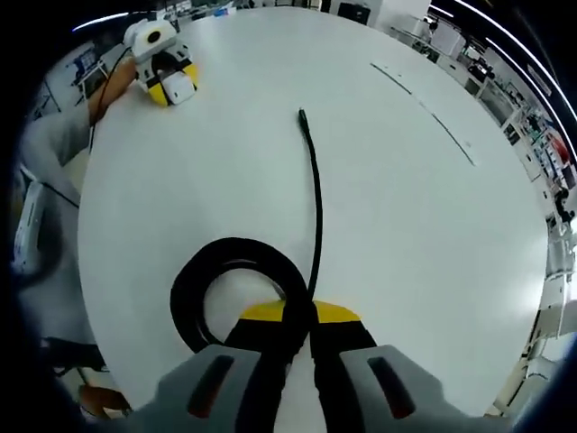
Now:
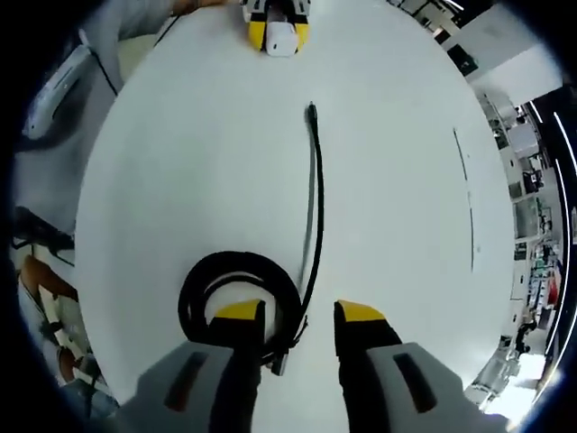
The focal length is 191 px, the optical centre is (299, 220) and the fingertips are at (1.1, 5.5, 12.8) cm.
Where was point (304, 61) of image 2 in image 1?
[208, 91]
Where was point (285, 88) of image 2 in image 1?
[202, 120]
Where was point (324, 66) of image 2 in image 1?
[227, 85]
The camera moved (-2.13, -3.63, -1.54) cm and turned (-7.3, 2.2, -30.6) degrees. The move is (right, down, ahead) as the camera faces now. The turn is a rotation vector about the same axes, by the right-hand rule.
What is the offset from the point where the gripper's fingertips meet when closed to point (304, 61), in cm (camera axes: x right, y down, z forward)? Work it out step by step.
Same point in image 1: (208, 91)
Lens distortion: too large to triangulate
Depth by eye ~ 18.3 cm
Right of the camera ~ 0.6 cm
Down from the camera ~ -20.5 cm
From the fingertips = (right, down, depth) - fingertips = (0.6, -20.5, 18.3) - (1.1, 5.5, 12.8) = (-0.5, -26.0, 5.5) cm
Between the fingers? no
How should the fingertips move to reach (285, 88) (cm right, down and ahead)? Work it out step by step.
Same point in image 1: (202, 120)
Lens distortion: too large to triangulate
Depth by eye ~ 16.8 cm
Right of the camera ~ -1.5 cm
Down from the camera ~ -14.0 cm
From the fingertips = (right, down, depth) - fingertips = (-1.5, -14.0, 16.8) - (1.1, 5.5, 12.8) = (-2.6, -19.5, 4.0) cm
Between the fingers? no
